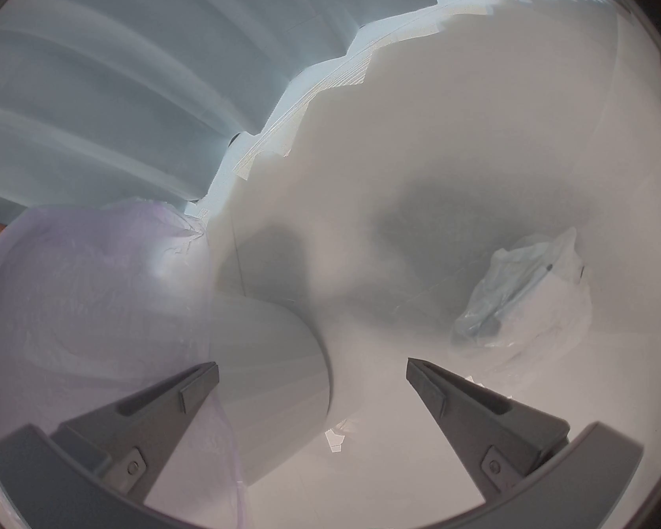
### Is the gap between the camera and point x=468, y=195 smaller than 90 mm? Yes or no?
no

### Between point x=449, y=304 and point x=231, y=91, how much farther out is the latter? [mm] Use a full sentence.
Subtracting the depth of point x=449, y=304 from that of point x=231, y=91 gives 99 mm.

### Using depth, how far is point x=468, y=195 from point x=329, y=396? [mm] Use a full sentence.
The segment joining point x=468, y=195 and point x=329, y=396 has a length of 233 mm.

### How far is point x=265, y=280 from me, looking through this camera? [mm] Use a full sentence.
The distance from the camera to point x=265, y=280 is 272 mm.

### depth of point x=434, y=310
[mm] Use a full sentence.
Along the camera's viewing axis, point x=434, y=310 is 160 mm out.

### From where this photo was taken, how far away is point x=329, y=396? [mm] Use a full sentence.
Seen from the camera, point x=329, y=396 lies at a depth of 182 mm.

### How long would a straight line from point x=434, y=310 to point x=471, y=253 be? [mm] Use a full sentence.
The direct distance between point x=434, y=310 and point x=471, y=253 works out to 57 mm.

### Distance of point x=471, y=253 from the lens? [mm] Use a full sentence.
Looking through the camera, point x=471, y=253 is about 154 mm away.

